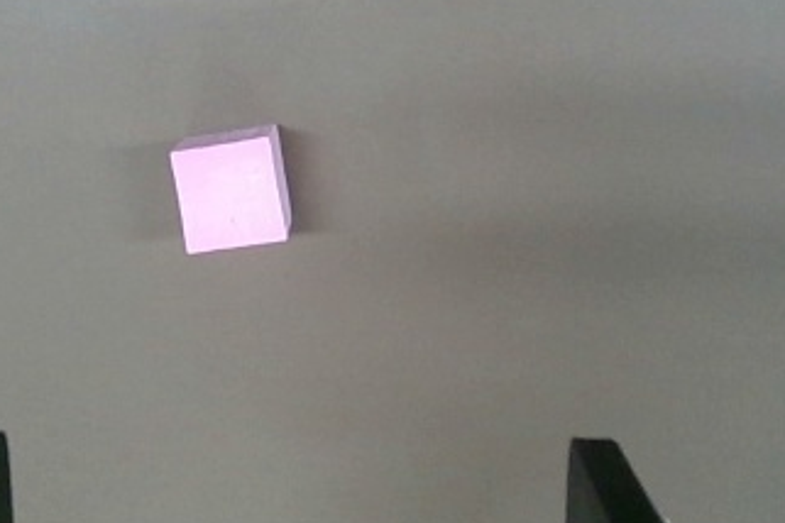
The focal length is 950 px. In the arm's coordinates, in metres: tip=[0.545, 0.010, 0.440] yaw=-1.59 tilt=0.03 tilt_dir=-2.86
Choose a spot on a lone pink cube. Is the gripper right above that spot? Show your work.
Lone pink cube: at (231, 191)
Spot straight below the gripper: (327, 153)
Error right in the picture ≈ -0.056 m
Error up in the picture ≈ -0.013 m
Picture right, in the arm's axes = (cos(yaw), sin(yaw)) = (cos(-1.59), sin(-1.59)) = (-0.019, -1.000)
Picture up, in the arm's axes = (-sin(yaw), cos(yaw)) = (1.000, -0.019)
Move = error right × picture right + error up × picture up = -0.056 × (-0.019, -1.000) + (-0.013) × (1.000, -0.019) = (-0.012, 0.056) m
Target = tip + move = (0.545, 0.010) + (-0.012, 0.056) = (0.533, 0.066) m
Distance to move = √((-0.012)² + 0.056²) = 0.057 m
Lined up (within 0.02 m)? 0.057 ≥ 0.02, so no
